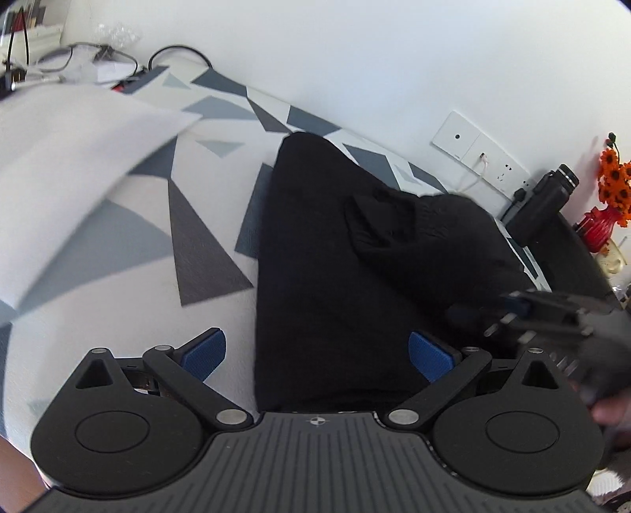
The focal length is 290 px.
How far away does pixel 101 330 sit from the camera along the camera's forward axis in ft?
0.43

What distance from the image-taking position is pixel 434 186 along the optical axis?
0.56m

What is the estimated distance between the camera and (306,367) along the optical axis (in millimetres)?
163

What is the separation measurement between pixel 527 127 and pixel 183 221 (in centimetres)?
72.3

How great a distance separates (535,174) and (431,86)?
1.232ft

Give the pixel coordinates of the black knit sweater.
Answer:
(335,276)

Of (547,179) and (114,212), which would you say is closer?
(114,212)

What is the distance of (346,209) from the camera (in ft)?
0.89

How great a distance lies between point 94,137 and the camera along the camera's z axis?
0.22m

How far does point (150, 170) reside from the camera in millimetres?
231

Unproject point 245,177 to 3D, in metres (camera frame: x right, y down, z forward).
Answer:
(-0.072, -0.086, 0.285)

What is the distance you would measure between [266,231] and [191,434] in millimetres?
186

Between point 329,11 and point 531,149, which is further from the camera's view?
point 531,149

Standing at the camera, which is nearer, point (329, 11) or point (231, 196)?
point (231, 196)

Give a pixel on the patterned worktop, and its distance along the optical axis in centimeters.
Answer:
(118, 300), 14.7 centimeters

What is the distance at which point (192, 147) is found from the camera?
0.28 m

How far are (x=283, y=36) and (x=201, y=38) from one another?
16.2 centimetres

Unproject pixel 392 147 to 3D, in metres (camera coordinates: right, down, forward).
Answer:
(0.161, -0.239, 0.572)

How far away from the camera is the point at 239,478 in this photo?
4.1 cm
